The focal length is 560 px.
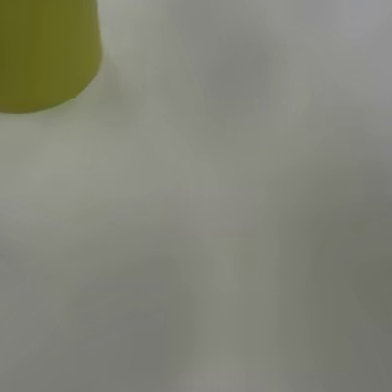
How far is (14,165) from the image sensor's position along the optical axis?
56.1 cm

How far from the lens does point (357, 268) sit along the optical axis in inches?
19.10

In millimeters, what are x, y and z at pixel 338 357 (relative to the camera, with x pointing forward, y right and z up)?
(440, 117, -132)

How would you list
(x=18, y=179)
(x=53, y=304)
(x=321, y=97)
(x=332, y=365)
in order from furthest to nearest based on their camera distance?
1. (x=321, y=97)
2. (x=18, y=179)
3. (x=53, y=304)
4. (x=332, y=365)

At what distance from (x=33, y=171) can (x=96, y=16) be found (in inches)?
6.59

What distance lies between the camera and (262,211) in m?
0.522

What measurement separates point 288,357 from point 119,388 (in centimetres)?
13.9

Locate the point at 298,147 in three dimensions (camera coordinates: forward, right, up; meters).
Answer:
(0.564, 0.102, 0.047)

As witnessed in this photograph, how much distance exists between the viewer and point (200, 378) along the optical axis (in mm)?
434

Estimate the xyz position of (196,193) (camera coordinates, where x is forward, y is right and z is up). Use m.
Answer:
(0.536, 0.001, 0.001)

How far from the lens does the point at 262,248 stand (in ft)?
1.639

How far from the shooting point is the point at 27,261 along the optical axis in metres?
0.500

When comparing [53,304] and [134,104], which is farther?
[134,104]

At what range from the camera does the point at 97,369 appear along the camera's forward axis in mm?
441

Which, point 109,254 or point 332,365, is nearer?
point 332,365

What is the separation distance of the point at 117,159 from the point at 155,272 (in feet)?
0.431

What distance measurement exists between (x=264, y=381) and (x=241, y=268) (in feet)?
0.338

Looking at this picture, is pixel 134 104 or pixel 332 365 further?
pixel 134 104

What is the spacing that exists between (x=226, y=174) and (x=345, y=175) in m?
0.116

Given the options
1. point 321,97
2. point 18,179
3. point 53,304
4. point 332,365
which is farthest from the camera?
point 321,97

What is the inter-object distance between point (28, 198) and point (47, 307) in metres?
0.114

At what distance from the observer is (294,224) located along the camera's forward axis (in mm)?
513

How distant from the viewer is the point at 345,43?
25.35 inches
